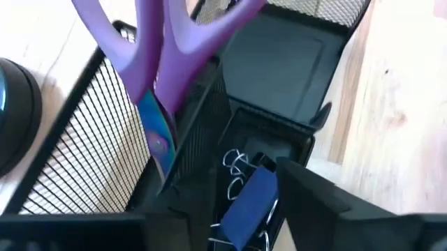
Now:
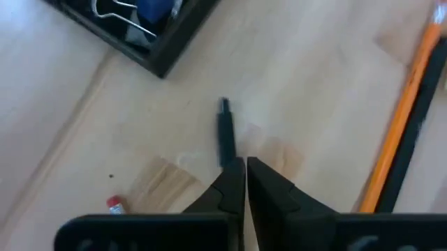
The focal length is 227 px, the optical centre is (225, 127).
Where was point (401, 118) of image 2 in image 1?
out of view
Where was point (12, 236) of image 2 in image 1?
out of view
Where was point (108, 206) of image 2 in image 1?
out of view
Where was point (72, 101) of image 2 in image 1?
out of view
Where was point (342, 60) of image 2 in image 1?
out of view
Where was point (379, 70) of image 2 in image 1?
out of view
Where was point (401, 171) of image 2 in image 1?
out of view
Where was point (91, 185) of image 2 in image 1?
out of view
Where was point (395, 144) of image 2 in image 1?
out of view
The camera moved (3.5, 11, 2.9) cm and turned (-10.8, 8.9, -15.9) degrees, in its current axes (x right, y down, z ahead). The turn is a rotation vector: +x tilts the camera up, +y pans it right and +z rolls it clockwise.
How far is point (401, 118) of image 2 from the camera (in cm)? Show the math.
In image 1: out of view, so can't triangulate
Estimated depth ≈ 15.2 cm
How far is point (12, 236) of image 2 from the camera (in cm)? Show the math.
In image 1: out of view, so can't triangulate
Estimated depth ≈ 13.7 cm
